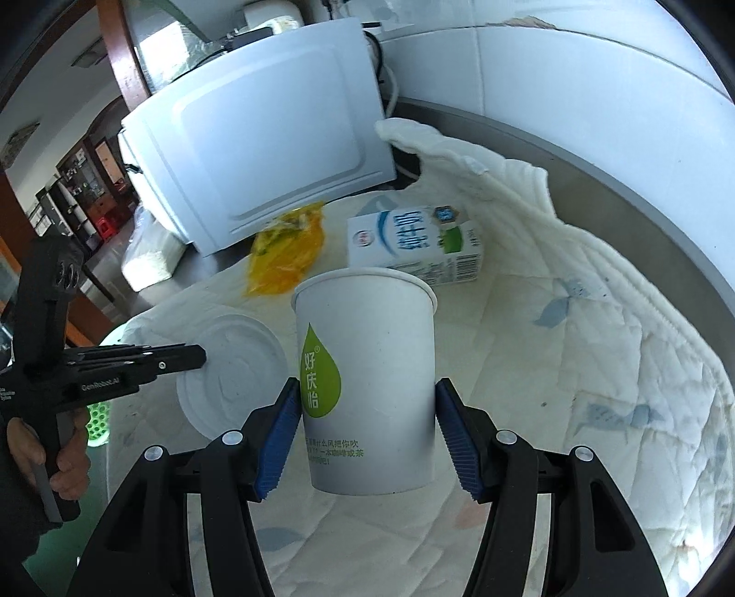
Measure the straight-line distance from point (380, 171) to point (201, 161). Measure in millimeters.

From point (380, 171) to point (201, 161) it is 233 mm.

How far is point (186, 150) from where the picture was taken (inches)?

The range from the camera to point (186, 150) is 9 in.

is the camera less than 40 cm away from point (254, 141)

Yep

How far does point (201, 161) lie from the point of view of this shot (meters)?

The camera sees point (201, 161) at a depth of 0.26 m.

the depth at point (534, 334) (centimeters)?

The camera is separated from point (534, 334) by 19 cm.

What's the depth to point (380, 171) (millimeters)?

Point (380, 171) sits 348 mm from the camera.

